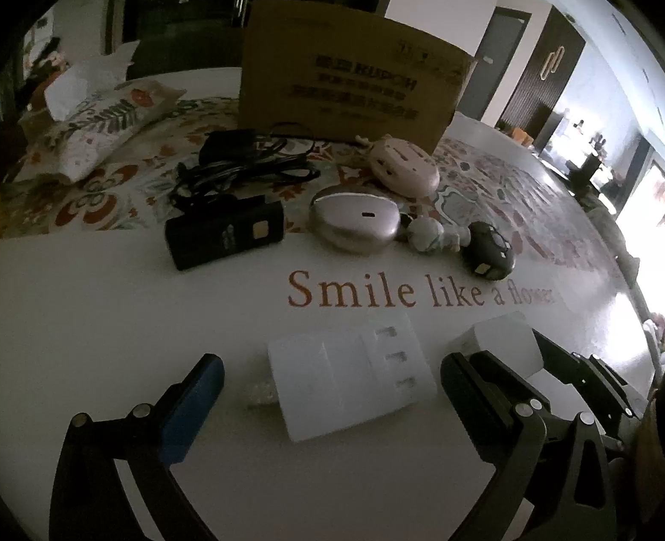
### Give me the depth of the spot at pixel (347, 375). [centimeters]
10.5 centimetres

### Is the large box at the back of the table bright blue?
No, it is brown.

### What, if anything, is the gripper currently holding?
The gripper's open jaws do not appear to be holding anything.

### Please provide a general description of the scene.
A light-coloured table with a floral pattern and printed lettering stands in an indoor room, viewed from above the open black jaws of a gripper. Several small items, including a white block-like device with slots, a black device and a tangle of dark cable, rest on the table. A large cardboard box stands behind them, and a bright area is visible at the right.

### What distance separates the surface at (183, 406) from the spot at pixel (347, 375) in centimeters?
6.7 centimetres

